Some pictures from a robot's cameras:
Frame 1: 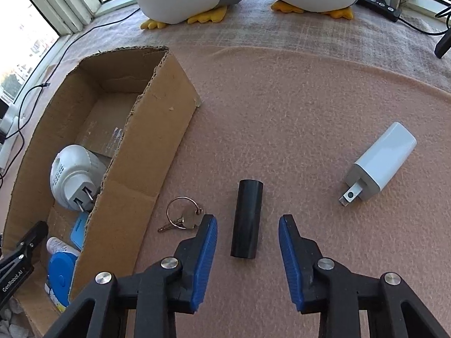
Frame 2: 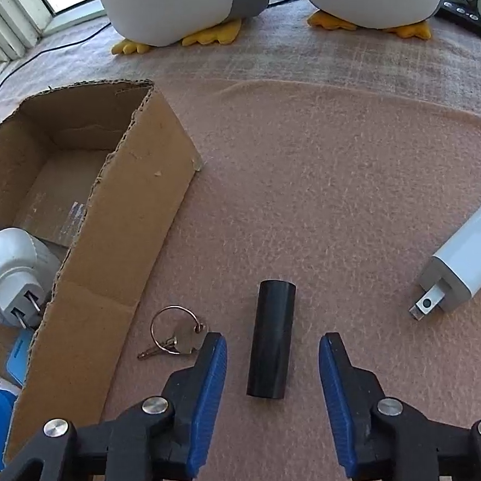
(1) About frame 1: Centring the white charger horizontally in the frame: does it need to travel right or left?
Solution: Left.
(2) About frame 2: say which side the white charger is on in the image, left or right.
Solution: Right.
